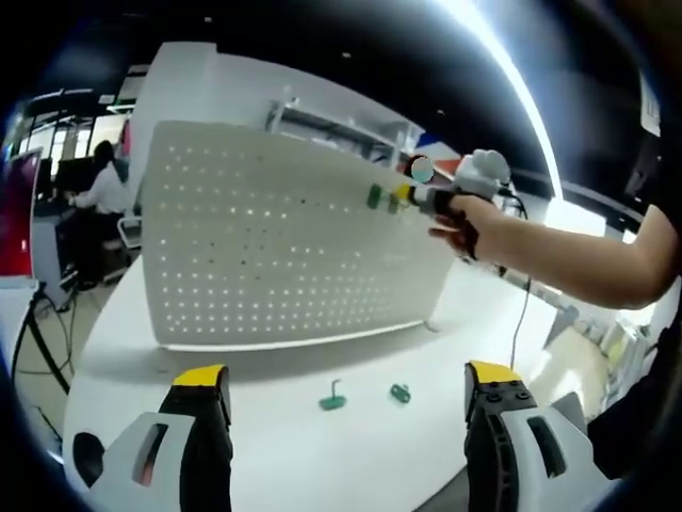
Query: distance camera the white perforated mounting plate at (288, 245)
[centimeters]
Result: 34.9 cm
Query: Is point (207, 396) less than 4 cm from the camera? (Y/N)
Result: N
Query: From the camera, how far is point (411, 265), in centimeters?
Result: 51.8 cm
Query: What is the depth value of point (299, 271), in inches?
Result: 14.9 in
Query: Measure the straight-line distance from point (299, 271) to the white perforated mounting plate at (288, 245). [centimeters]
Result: 5.2 cm
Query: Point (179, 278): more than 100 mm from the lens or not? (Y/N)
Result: Y
